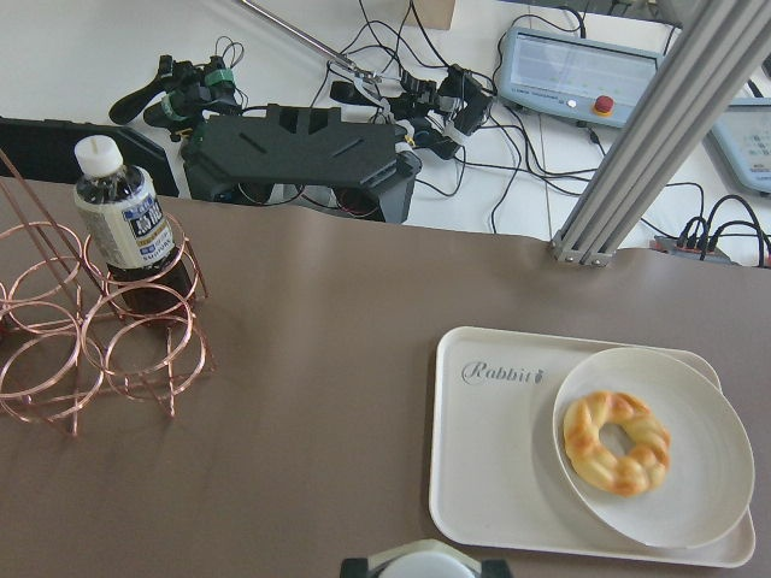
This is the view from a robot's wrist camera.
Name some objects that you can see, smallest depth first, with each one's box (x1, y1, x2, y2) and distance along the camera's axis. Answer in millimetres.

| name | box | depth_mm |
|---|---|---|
| dark bottle | [75, 135, 192, 314] | 430 |
| ring-shaped bread | [563, 390, 671, 497] | 525 |
| white rectangular tray | [429, 328, 755, 567] | 535 |
| white plate | [553, 348, 754, 548] | 543 |
| copper wire rack | [0, 148, 216, 436] | 568 |

